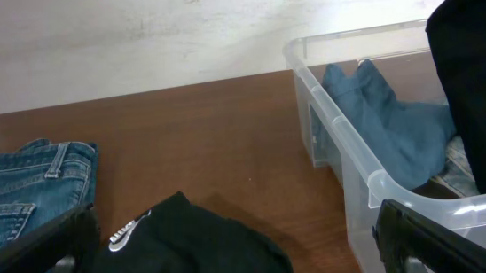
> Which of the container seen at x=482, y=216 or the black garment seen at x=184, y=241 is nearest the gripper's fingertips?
The container.
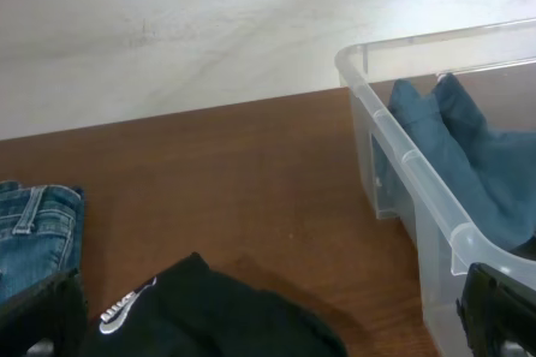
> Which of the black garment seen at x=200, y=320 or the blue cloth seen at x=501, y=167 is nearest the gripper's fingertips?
The black garment.
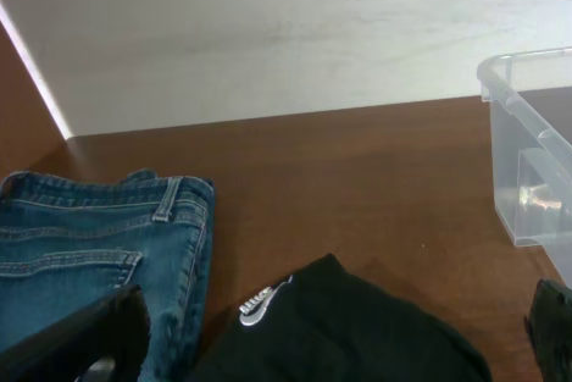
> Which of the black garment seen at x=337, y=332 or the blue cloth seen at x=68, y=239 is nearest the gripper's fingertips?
The black garment.
